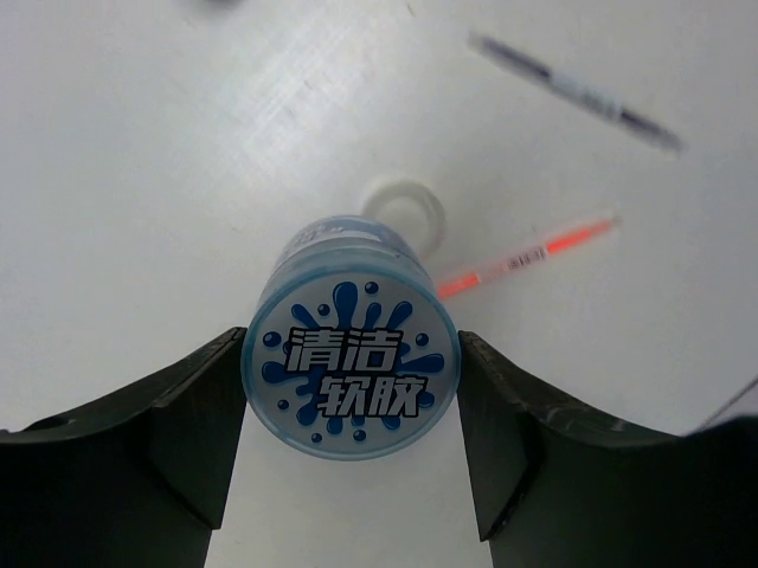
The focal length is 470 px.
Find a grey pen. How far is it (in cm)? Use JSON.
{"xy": [575, 94], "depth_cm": 28.3}
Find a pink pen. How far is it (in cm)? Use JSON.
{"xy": [527, 256], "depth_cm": 30.7}
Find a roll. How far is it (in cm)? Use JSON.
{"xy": [351, 385], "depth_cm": 13.2}
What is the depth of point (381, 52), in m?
0.27
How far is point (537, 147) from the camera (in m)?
0.29
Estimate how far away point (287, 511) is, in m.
0.35
